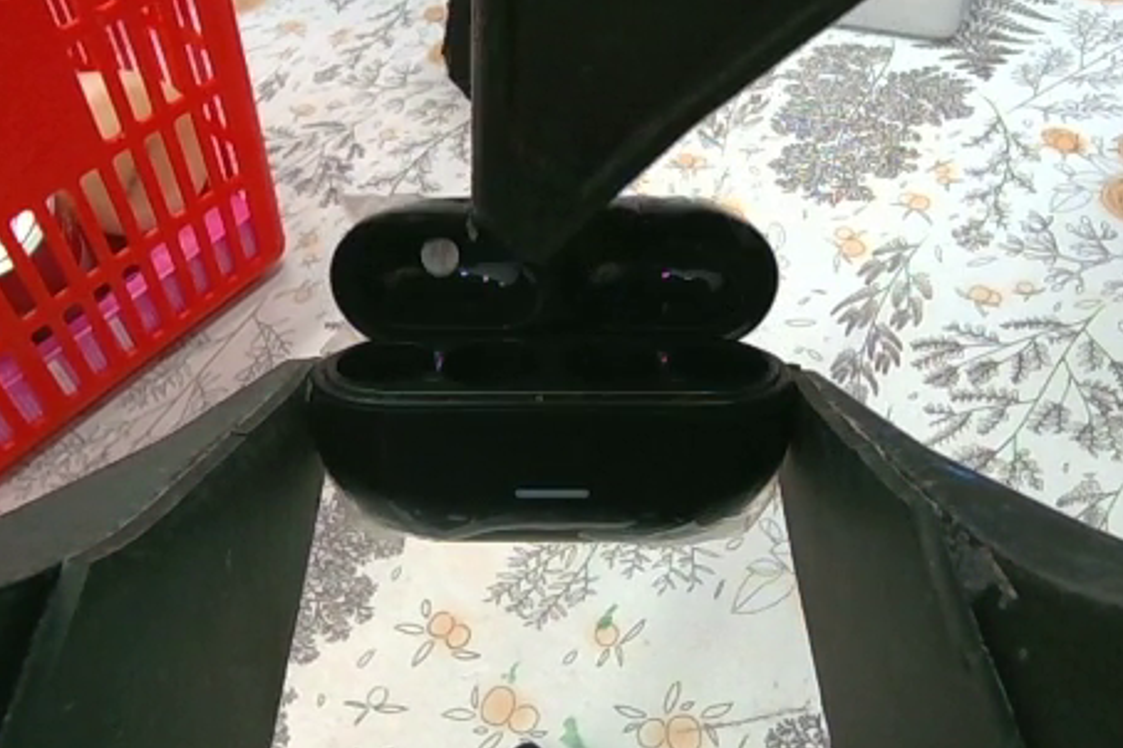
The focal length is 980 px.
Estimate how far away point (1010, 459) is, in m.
0.364
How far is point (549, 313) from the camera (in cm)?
13.8
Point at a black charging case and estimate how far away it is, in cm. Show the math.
Pixel: (578, 397)
Opposite edges: (318, 369), (787, 369)
Apparent size = 787 − 318 = 469 px
Real size ≈ 6.5 cm
Distance = focal length × real size / apparent size = 980 × 6.5 / 469 = 13.6 cm
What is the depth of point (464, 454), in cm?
12.8
